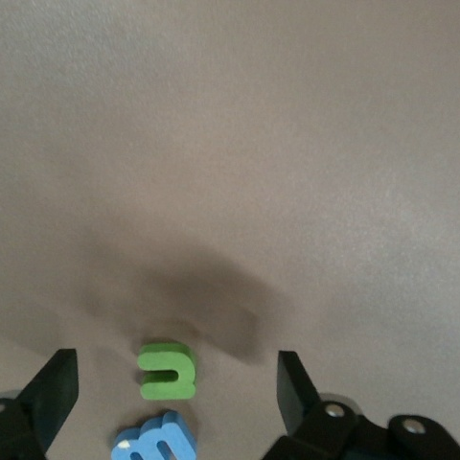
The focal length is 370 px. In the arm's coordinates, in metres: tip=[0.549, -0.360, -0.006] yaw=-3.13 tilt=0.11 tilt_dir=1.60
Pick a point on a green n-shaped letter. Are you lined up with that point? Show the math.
Green n-shaped letter: at (168, 370)
Spot straight below the gripper: (177, 374)
Gap right in the picture ≈ -0.004 m
Gap up in the picture ≈ 0.000 m
Picture right, in the arm's axes = (cos(yaw), sin(yaw)) = (cos(-3.13), sin(-3.13)) = (-1.000, -0.012)
Picture up, in the arm's axes = (-sin(yaw), cos(yaw)) = (0.012, -1.000)
Move = gap right × picture right + gap up × picture up = -0.004 × (-1.000, -0.012) + 0.000 × (0.012, -1.000) = (0.004, 0.000) m
Target = tip + move = (0.549, -0.360) + (0.004, 0.000) = (0.553, -0.360) m
Length of the move = √(0.004² + 0.000²) = 0.004 m
Lined up (within 0.02 m)? 0.004 < 0.02, so yes
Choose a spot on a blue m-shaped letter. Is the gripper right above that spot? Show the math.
Blue m-shaped letter: at (154, 444)
Spot straight below the gripper: (177, 374)
Gap right in the picture ≈ -0.011 m
Gap up in the picture ≈ -0.032 m
Picture right, in the arm's axes = (cos(yaw), sin(yaw)) = (cos(-3.13), sin(-3.13)) = (-1.000, -0.012)
Picture up, in the arm's axes = (-sin(yaw), cos(yaw)) = (0.012, -1.000)
Move = gap right × picture right + gap up × picture up = -0.011 × (-1.000, -0.012) + (-0.032) × (0.012, -1.000) = (0.011, 0.032) m
Target = tip + move = (0.549, -0.360) + (0.011, 0.032) = (0.560, -0.328) m
Length of the move = √(0.011² + 0.032²) = 0.034 m
Lined up (within 0.02 m)? 0.034 ≥ 0.02, so no
